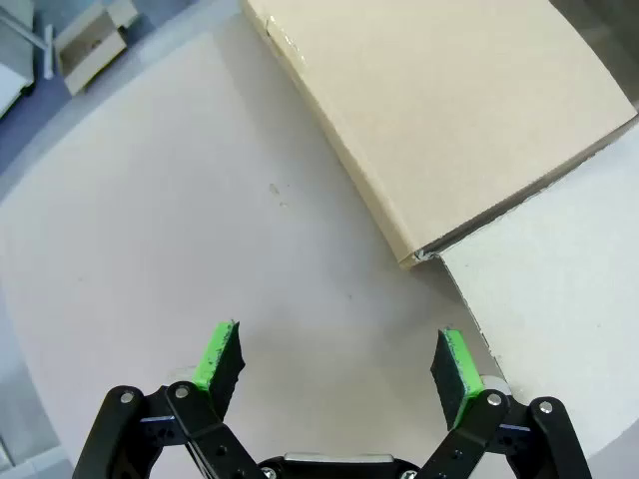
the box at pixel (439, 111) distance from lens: 13 cm
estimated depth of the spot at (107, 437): 7 cm
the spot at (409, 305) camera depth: 23 cm
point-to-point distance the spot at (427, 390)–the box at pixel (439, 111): 18 cm
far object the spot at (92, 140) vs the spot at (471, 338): the spot at (92, 140)
